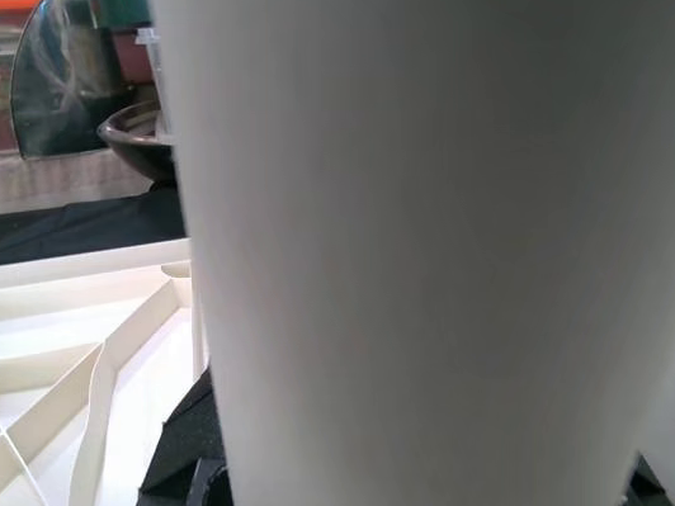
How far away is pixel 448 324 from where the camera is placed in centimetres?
4.9

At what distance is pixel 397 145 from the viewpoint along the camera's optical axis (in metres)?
0.045

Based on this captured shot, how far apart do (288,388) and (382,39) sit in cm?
3.7

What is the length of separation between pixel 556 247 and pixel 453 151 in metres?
0.012

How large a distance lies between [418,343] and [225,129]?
2.8 centimetres

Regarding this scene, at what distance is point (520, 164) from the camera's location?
0.144ft

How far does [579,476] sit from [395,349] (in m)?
0.027

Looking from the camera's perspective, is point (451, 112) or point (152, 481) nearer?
point (451, 112)

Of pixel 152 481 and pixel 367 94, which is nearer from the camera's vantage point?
pixel 367 94

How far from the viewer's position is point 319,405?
56 mm

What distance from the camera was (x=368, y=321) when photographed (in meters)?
0.050

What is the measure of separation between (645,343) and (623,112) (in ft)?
0.076

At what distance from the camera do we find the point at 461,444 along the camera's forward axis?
0.054 metres

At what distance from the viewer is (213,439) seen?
0.069m

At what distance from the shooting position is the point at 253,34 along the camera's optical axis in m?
0.045

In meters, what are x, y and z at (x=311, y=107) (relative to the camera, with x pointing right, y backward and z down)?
(-0.002, -0.046, -0.013)

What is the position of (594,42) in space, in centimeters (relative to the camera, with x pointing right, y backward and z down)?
(2.1, -4.2, -1.7)

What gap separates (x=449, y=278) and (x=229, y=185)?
0.023 meters

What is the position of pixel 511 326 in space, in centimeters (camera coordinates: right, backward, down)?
(1.6, -4.8, 0.7)

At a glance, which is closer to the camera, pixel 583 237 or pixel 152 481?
pixel 583 237

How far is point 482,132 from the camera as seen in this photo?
44mm
